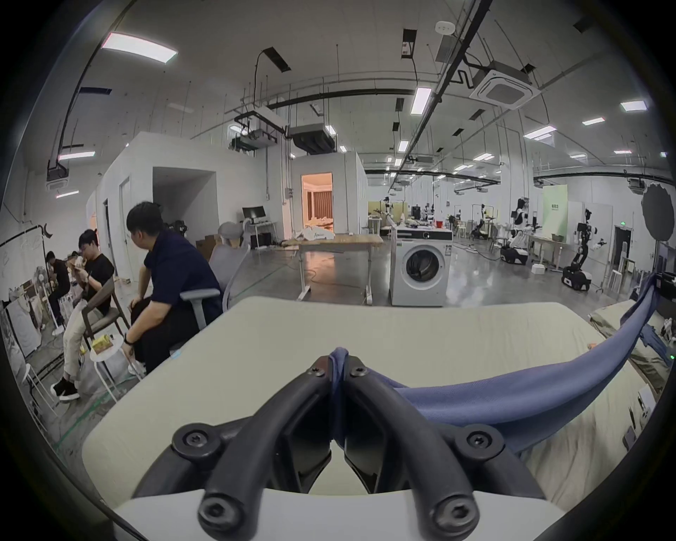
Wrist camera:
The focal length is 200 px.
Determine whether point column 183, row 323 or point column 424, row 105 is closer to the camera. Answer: Point column 183, row 323
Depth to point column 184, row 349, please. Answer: 56 cm
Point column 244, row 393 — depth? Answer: 44 cm
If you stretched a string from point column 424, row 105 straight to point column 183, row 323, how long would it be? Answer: 512 cm
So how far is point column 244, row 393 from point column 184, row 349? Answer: 35 cm
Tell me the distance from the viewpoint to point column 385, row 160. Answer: 781 cm
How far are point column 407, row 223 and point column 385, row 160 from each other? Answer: 731 cm
